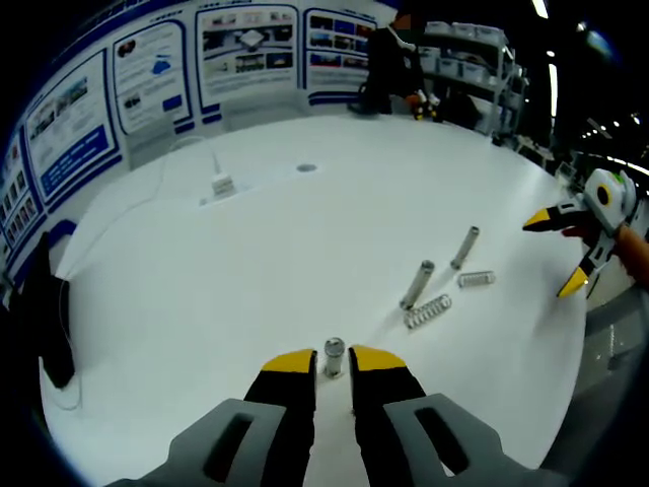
Between the spot at pixel <327, 111> and the spot at pixel <431, 170>, the one that comes first in depth is the spot at pixel <431, 170>.
Between the spot at pixel <268, 81> and the spot at pixel <238, 186>, the one that comes first in depth is the spot at pixel <238, 186>.
Between the spot at pixel <246, 157> and the spot at pixel <383, 206>, the one that comes first in depth is the spot at pixel <383, 206>.
Going straight from the spot at pixel <431, 170> to the spot at pixel <238, 186> covers 41.9 centimeters.
distance from the spot at pixel <246, 157> to the spot at pixel <383, 206> is roughly 36.5 centimeters
Relative to the camera, the spot at pixel <429, 293> sits at a depth of 20.4 centimeters.
Measured in 3D, the distance from the spot at pixel <429, 293> to the spot at pixel <268, 81> is 213.9 centimeters.
